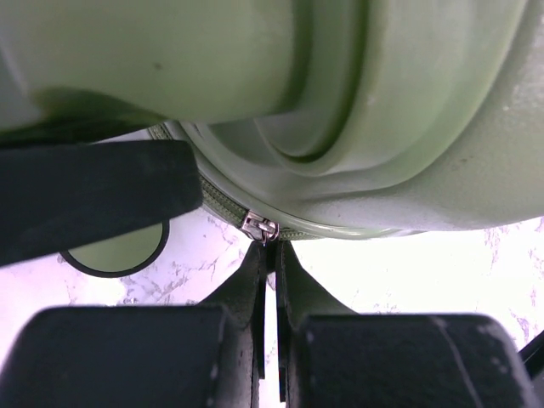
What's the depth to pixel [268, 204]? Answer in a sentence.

Pixel [268, 204] appears at a camera distance of 119 mm.

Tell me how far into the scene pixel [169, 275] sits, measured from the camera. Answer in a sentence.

The distance from the camera to pixel [169, 275] is 227 mm.

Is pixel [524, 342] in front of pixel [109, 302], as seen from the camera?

no

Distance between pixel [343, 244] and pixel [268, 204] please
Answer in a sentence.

The distance separating pixel [343, 244] and pixel [268, 204] is roughly 174 mm.

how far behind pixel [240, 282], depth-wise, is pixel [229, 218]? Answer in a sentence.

The depth of pixel [229, 218] exceeds that of pixel [240, 282] by 29 mm.

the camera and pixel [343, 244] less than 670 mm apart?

yes

